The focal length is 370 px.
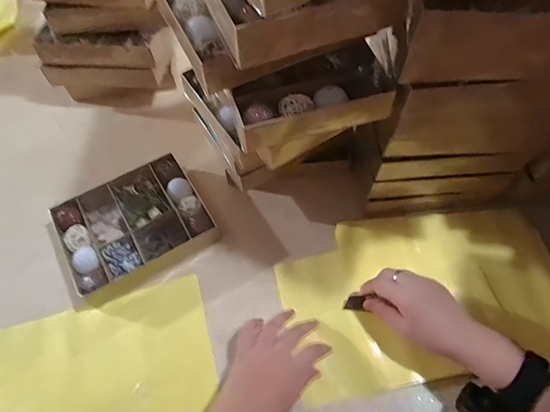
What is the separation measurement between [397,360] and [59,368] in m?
0.45

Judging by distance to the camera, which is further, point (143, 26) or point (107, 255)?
point (143, 26)

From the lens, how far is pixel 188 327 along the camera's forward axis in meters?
0.53

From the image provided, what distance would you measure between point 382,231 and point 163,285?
1.079 ft

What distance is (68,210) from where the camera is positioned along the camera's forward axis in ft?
1.85

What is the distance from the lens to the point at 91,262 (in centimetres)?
51.6

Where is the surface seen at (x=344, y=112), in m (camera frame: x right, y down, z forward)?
(0.074, -0.099, 0.394)

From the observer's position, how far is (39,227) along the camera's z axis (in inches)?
23.16

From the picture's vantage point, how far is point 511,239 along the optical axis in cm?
53.8

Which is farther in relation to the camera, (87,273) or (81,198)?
(81,198)

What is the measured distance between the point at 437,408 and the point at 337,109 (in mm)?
368

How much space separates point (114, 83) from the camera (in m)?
0.67

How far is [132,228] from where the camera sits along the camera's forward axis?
54.4cm

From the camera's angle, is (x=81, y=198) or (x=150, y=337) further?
(x=81, y=198)

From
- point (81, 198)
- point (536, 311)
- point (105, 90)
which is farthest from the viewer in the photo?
point (105, 90)

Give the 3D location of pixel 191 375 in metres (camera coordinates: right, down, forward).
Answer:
(-0.115, 0.234, 0.513)

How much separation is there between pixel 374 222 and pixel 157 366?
36.8 centimetres

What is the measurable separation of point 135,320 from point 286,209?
271 mm

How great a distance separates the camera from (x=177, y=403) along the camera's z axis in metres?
0.49

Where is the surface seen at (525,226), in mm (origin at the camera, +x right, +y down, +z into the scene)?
(362, 30, 535)

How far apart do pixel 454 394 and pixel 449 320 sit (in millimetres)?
99

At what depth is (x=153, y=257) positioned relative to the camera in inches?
20.98

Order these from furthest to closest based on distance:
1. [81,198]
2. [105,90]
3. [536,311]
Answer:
[105,90], [81,198], [536,311]
